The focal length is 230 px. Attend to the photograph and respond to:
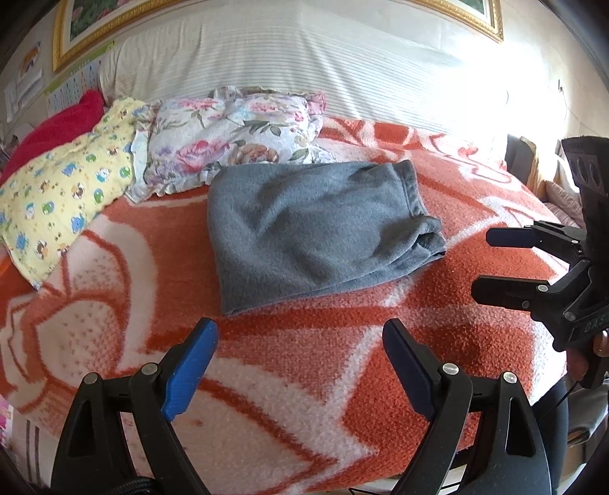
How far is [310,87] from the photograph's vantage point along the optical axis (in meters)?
0.502

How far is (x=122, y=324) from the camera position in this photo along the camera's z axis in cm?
21.9

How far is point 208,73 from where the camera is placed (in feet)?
1.462

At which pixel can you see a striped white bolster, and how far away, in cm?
(304, 57), 44.5 cm

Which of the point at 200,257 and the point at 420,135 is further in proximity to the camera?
the point at 420,135

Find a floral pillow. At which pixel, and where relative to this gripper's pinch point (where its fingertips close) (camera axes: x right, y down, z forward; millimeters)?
(232, 133), offset (-140, -285, 295)

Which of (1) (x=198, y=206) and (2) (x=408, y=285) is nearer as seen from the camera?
(2) (x=408, y=285)

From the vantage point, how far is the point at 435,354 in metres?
0.210

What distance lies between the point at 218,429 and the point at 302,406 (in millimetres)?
83

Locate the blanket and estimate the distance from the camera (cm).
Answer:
[475, 213], 37.3 cm

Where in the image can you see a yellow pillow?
[64,187]

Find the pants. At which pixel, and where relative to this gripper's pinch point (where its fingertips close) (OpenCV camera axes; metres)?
(315, 225), offset (0.018, -0.069, 0.143)

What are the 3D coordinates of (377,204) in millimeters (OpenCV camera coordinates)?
(106, -69, 306)

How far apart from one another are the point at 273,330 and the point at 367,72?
2.170ft

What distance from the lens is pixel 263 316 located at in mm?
246

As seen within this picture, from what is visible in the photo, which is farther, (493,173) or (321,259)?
(493,173)

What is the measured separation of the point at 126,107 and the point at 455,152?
3.392 feet

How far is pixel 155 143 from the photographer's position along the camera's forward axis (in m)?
0.391

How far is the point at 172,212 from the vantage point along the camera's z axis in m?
0.364

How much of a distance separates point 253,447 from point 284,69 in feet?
2.355

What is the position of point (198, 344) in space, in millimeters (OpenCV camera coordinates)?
(-44, 39, 90)

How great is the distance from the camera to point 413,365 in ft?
0.245
